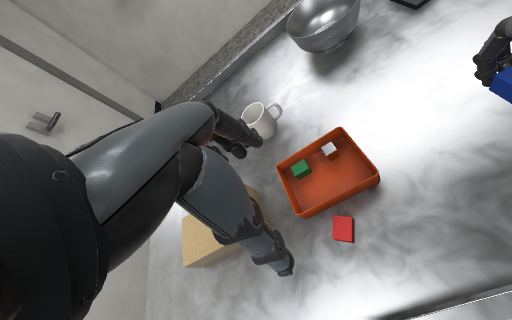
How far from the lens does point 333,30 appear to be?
0.535m

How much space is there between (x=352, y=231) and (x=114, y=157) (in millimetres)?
400

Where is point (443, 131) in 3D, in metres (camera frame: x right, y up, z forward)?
(0.357, 0.054, 0.373)

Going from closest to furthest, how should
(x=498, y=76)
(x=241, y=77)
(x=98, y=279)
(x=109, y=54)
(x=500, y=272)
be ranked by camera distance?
1. (x=98, y=279)
2. (x=498, y=76)
3. (x=500, y=272)
4. (x=241, y=77)
5. (x=109, y=54)

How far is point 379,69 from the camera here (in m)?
0.502

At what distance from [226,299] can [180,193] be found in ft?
1.658

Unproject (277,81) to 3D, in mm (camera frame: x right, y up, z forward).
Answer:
(77, 283, 707)

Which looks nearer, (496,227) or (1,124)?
(496,227)

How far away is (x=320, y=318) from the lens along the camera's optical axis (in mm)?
359

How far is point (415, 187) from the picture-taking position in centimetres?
36.2

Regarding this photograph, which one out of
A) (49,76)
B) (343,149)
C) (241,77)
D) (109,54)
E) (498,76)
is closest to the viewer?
(498,76)

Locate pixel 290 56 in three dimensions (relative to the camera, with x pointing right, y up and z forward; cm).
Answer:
(12.8, 38.3, 72.5)

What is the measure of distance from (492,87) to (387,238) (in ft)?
0.878

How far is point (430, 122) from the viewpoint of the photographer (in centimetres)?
39.1

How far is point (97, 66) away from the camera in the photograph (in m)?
2.874

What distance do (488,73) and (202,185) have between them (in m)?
0.390

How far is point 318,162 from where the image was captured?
0.485 meters

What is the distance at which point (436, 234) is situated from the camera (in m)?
0.321

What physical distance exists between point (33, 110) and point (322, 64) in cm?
249.5

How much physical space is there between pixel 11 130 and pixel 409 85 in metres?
2.545

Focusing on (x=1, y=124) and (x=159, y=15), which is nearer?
(x=1, y=124)

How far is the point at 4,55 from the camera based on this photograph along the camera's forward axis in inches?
71.46

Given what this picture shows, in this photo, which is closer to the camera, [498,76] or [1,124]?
[498,76]
